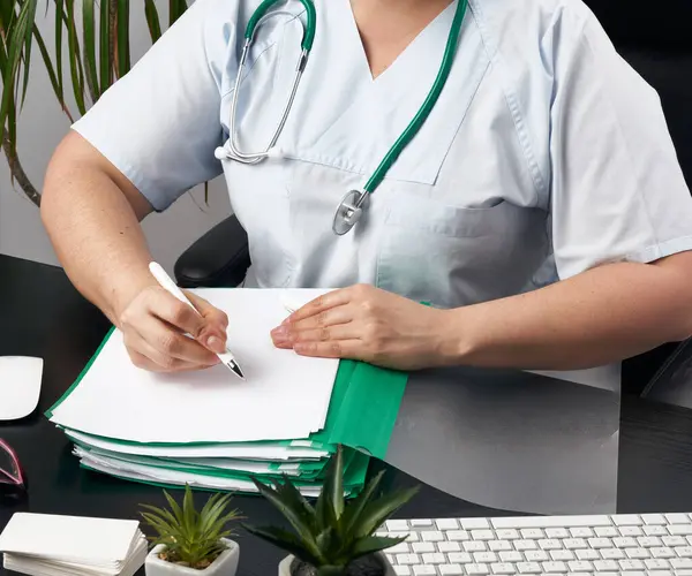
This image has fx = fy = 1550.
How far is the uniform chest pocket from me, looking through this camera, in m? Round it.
Roughly 1.4 m.

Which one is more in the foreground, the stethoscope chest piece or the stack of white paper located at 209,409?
The stack of white paper.

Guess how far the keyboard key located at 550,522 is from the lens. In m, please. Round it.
Roughly 1.1 m.

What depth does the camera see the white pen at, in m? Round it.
Roughly 1.3 m.

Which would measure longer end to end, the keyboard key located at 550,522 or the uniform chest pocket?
The uniform chest pocket.

